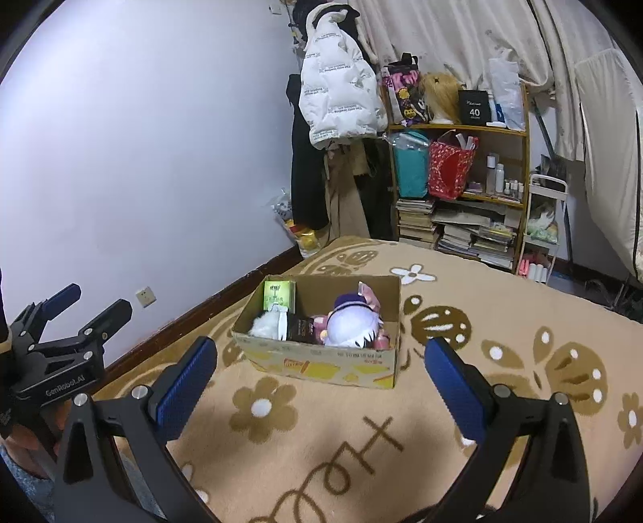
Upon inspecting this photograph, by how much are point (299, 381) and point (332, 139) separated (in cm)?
98.1

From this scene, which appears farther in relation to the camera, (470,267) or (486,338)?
(470,267)

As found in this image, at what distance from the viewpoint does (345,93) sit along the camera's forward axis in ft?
2.72

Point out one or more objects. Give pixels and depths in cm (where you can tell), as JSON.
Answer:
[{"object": "white cart", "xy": [543, 225]}, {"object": "green pack", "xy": [277, 294], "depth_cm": 42.7}, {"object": "purple-and-white plush doll", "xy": [352, 326], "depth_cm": 29.8}, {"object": "dark packet", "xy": [299, 328], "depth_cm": 38.0}, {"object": "open cardboard box", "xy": [322, 362], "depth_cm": 33.0}, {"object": "white fluffy toy", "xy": [263, 326], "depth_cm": 37.2}]

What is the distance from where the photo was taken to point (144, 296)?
101.4 cm

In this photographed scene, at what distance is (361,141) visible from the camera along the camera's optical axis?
117.5cm

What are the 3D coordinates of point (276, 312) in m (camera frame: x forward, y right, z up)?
(0.389, -0.071, -0.073)

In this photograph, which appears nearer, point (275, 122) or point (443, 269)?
point (443, 269)

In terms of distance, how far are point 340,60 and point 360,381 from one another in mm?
1152

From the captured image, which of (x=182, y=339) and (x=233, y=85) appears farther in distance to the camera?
(x=233, y=85)

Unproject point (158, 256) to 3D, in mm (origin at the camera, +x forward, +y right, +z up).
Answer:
(1036, -799, 55)

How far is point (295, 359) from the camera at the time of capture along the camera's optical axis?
13.45 inches

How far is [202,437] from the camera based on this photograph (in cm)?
29.3

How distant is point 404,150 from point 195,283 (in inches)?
49.04

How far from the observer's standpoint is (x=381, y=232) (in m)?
1.40

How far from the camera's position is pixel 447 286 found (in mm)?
497

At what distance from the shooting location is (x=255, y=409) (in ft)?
1.12

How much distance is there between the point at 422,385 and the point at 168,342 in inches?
50.99
